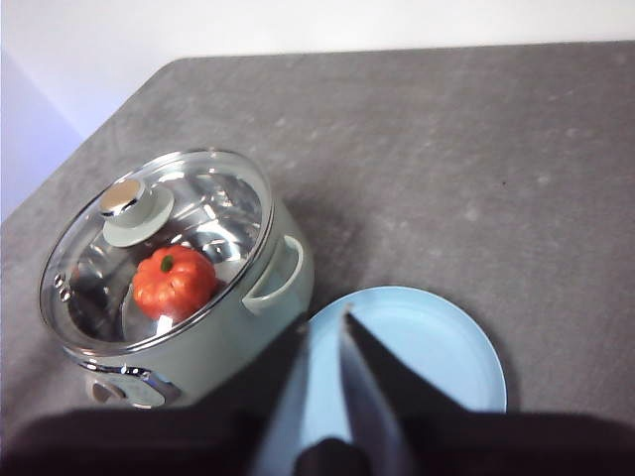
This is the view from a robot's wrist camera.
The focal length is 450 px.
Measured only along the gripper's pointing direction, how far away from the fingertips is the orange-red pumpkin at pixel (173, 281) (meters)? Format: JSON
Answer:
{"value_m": 0.267}
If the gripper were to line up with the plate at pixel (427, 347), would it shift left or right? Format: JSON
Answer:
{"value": "right"}
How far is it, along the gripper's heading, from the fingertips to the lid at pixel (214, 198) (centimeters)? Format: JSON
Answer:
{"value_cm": 37.1}
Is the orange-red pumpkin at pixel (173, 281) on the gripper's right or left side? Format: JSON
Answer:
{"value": "left"}
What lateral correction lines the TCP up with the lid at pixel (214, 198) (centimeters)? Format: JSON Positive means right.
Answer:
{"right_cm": -12.4}
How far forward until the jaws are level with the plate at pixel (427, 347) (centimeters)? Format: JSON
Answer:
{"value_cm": 23.7}
